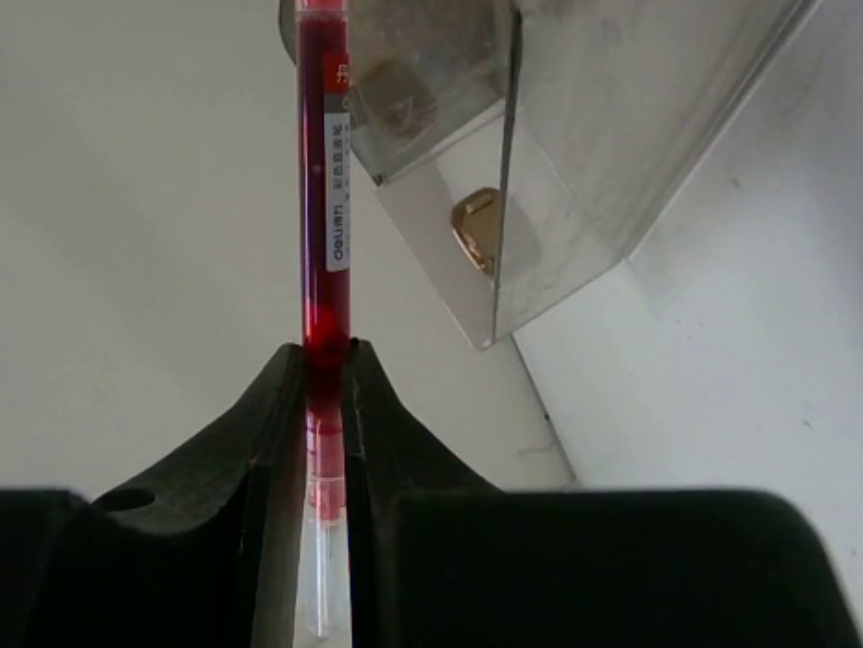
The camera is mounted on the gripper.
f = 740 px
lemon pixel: no lemon in view
